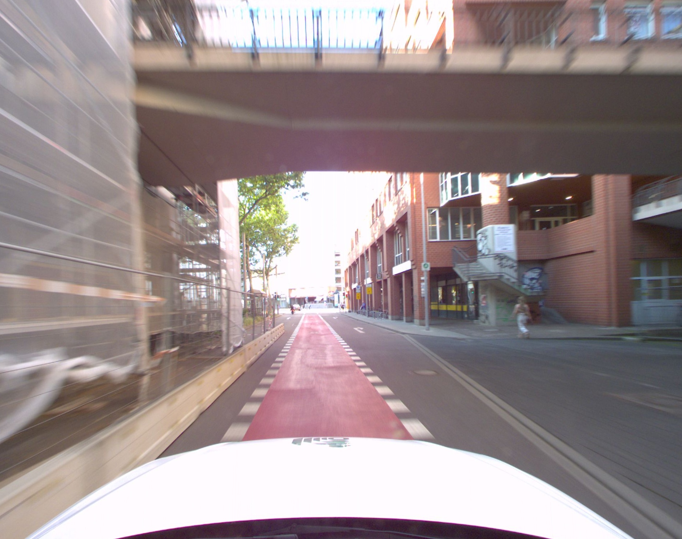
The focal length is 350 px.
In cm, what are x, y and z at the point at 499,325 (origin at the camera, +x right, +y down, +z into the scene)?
(788, 286, 1807)

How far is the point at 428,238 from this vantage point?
899 inches

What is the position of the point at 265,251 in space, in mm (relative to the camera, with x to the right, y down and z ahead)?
(-10431, -2369, 47230)

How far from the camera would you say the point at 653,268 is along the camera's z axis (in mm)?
17195

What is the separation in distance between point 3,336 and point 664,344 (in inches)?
645

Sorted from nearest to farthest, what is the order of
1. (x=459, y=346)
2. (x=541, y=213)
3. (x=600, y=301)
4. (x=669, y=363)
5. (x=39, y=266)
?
(x=39, y=266) < (x=669, y=363) < (x=459, y=346) < (x=600, y=301) < (x=541, y=213)

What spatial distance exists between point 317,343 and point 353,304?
43.7 meters

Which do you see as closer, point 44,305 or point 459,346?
point 44,305

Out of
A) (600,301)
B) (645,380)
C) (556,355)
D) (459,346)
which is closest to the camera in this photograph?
(645,380)

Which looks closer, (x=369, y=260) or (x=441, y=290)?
(x=441, y=290)

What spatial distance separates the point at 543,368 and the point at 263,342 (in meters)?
7.76

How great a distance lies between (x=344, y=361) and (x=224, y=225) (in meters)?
5.77

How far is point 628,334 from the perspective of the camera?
48.5 ft

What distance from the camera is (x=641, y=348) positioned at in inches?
422

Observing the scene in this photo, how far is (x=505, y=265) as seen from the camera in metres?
18.9

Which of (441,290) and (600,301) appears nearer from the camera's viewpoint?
(600,301)

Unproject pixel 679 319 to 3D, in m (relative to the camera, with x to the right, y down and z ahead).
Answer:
(15.43, 2.38, 17.11)

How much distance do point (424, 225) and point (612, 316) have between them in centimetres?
932

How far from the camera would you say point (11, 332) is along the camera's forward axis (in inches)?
115

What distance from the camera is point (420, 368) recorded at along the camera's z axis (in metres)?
8.28

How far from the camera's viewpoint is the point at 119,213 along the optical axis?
4.81m

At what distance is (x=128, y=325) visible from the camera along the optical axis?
4977mm

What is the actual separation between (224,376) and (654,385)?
7600 mm
